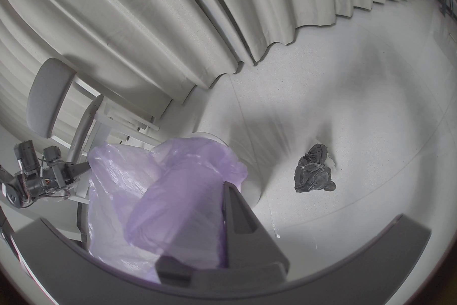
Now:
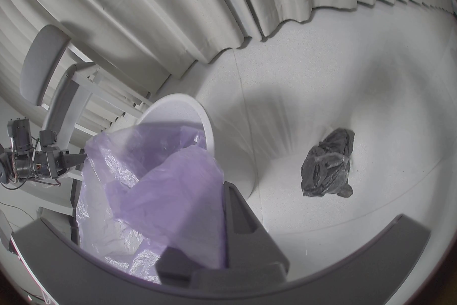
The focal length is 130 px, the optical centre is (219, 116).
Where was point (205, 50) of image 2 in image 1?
[204, 78]
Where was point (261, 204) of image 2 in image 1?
[268, 205]
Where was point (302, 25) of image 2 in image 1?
[288, 46]
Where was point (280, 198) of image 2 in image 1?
[283, 198]
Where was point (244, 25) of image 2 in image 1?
[237, 52]
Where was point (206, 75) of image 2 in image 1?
[207, 99]
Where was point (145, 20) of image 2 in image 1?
[147, 53]
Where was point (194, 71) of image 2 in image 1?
[195, 96]
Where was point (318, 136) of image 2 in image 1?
[306, 147]
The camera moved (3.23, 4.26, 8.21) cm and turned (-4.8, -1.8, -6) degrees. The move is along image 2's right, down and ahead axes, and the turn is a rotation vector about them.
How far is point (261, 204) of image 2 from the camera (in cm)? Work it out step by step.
Same point in image 1: (268, 205)
Lens distortion: too large to triangulate
Depth by eye ~ 26.7 cm
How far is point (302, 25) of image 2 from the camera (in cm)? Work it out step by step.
Same point in image 1: (288, 46)
Lens distortion: too large to triangulate
Depth by eye ~ 44.9 cm
